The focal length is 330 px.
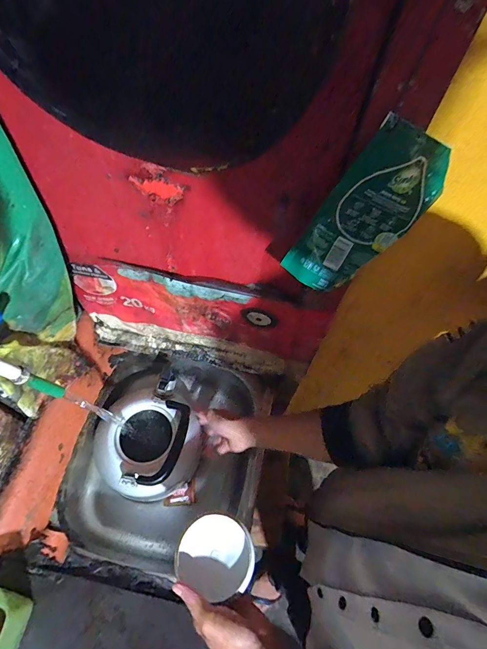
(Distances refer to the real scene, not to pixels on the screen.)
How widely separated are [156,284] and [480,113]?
18.89 inches

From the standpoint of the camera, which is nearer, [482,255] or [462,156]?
[462,156]

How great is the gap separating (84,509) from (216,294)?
52.9 centimetres

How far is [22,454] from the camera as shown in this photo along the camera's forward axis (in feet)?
2.015

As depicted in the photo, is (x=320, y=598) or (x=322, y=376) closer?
(x=320, y=598)

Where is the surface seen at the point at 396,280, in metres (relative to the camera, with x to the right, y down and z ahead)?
(0.236, -0.067, 0.513)

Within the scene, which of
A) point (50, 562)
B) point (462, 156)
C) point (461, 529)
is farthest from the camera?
point (50, 562)

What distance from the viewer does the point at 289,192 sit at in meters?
0.387

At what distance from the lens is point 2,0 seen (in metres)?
0.175

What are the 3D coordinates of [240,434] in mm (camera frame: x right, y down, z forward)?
(-6, 193, 587)

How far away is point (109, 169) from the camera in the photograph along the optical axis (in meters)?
0.411

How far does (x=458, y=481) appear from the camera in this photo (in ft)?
0.833

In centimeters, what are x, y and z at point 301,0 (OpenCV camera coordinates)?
(3.3, -18.7, 19.3)

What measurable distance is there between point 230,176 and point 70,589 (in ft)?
2.185

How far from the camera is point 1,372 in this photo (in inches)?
16.81

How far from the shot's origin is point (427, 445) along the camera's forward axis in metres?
0.318

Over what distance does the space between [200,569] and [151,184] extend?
0.530 metres

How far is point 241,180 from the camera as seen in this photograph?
1.260 ft

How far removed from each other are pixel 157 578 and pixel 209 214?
0.593 metres

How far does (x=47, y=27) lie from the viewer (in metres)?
0.181

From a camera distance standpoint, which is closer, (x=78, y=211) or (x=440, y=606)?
(x=440, y=606)

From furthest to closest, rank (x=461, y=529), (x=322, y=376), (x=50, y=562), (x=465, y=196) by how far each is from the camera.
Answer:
(x=322, y=376) → (x=50, y=562) → (x=465, y=196) → (x=461, y=529)

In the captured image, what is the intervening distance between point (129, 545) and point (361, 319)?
2.073 ft
